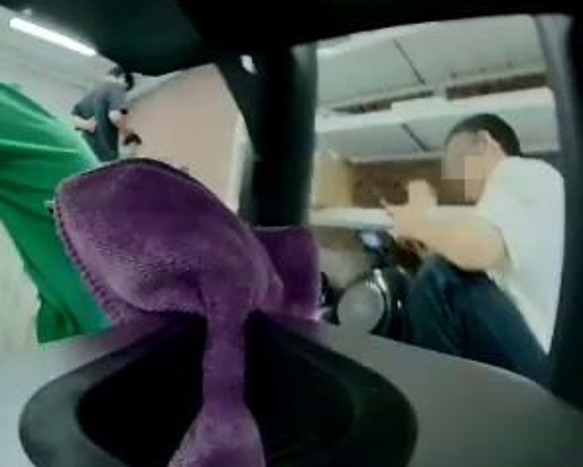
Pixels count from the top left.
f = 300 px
Please determine how far apart the purple cloth at (x=170, y=249) and the surface at (x=304, y=46) are.
That's roughly 170 mm.

Could you estimate how far the purple cloth at (x=170, y=249) is from the camera?
Depth: 100 mm.

Estimate the camera's range to the surface at (x=329, y=288).
Maybe 1277 mm.

Estimate the camera's range to the surface at (x=465, y=349).
483 mm.

Which one is deeper in the image, the surface at (x=184, y=140) or the surface at (x=186, y=30)?
The more distant is the surface at (x=184, y=140).

From the camera, how far is the surface at (x=491, y=79)?
1433 mm, roughly.

